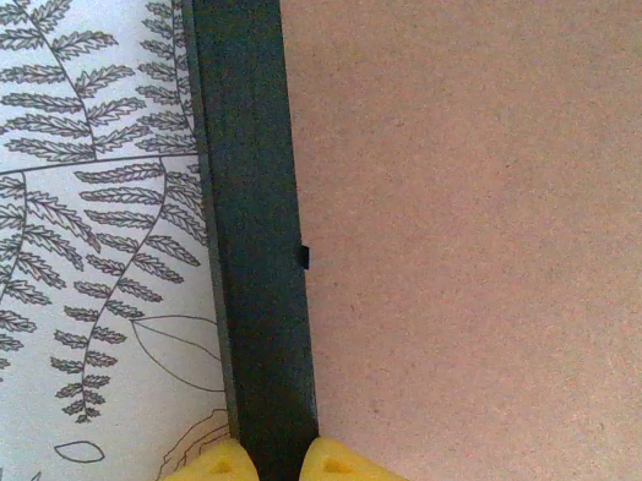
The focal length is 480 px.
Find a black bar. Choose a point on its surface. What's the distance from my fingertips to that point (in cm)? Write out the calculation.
Where the fingertips would meet: at (280, 468), depth ≈ 9.4 cm
Black bar: at (235, 39), depth ≈ 8.4 cm
Ahead = object depth − fingertip depth = 8.4 − 9.4 = -1.0 cm
Right of the fingertips ≈ -0.8 cm
Down from the fingertips ≈ -7.9 cm
Total distance = √(ahead² + right² + down²) = √((-1.0)² + (-0.8)² + (-7.9)²) = 8.0 cm
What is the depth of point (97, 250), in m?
0.092
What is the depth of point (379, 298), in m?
0.108
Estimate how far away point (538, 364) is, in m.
0.122
